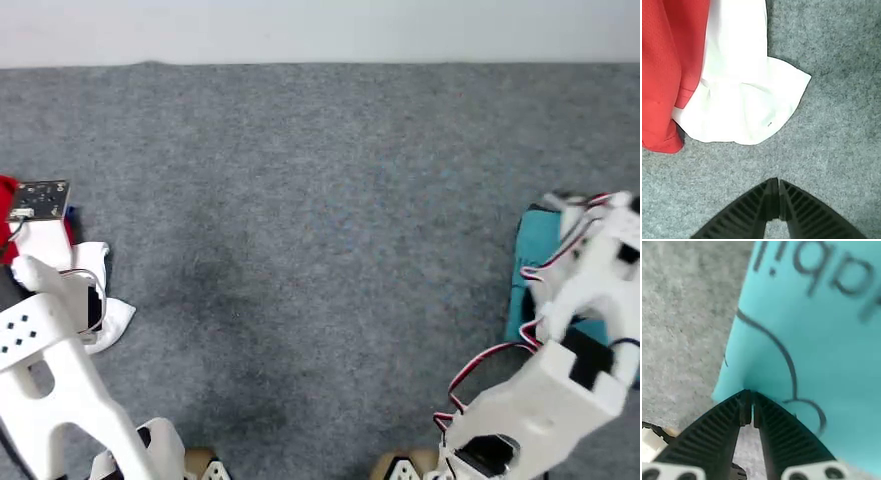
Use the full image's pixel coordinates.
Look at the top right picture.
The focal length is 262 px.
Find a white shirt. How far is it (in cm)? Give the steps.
Position in the image: (743, 99)
Endpoints: (725, 141), (767, 22)
Size in pixels = sqrt((767 - 725)^2 + (141 - 22)^2) = 126 px
Physical size ≈ 9.6 cm
Distance from the camera = focal length * physical size / size in pixels = 262 * 9.6 / 126 = 20.0 cm
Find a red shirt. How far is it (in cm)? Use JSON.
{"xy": [649, 70], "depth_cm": 15.4}
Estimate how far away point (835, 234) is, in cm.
9.2
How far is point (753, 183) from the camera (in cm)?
23.6
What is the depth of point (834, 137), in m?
0.223
